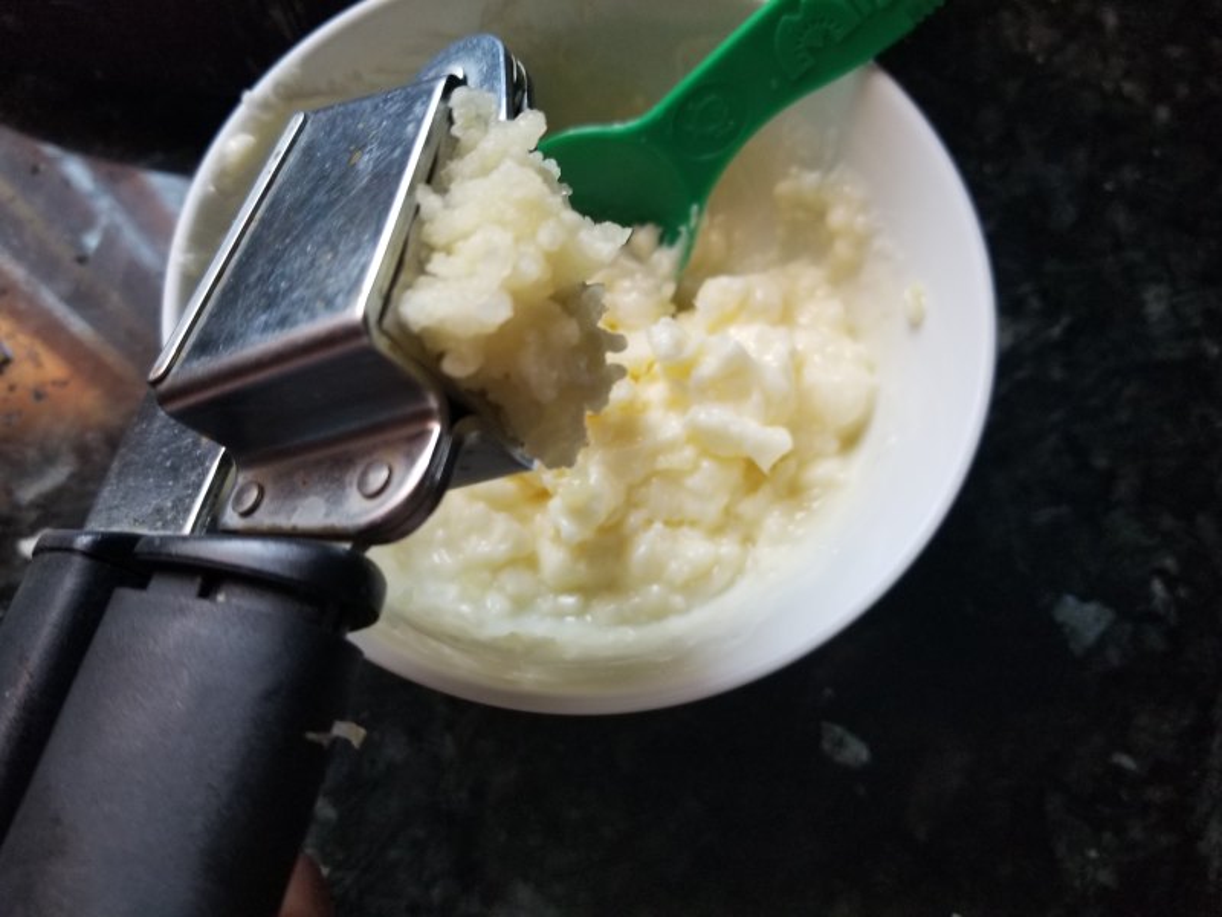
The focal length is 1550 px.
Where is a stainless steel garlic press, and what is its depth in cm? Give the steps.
Location: (318, 343)
Edge pixels: (235, 531), (465, 40)
Span in the image = sqrt((465 - 235)^2 + (531 - 40)^2) = 542 px
Physical span ≈ 6.6 cm
Distance from the camera = focal length * physical span / span in the image = 1550 * 6.6 / 542 = 18.9 cm
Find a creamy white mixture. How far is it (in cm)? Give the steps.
Location: (657, 433)
Edge pixels: (451, 648), (854, 194)
Span in the image = sqrt((854 - 451)^2 + (648 - 194)^2) = 607 px
Physical span ≈ 10.0 cm
Distance from the camera = focal length * physical span / span in the image = 1550 * 10.0 / 607 = 25.5 cm
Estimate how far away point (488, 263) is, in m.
0.19
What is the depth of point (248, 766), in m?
0.17
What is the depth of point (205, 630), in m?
0.17
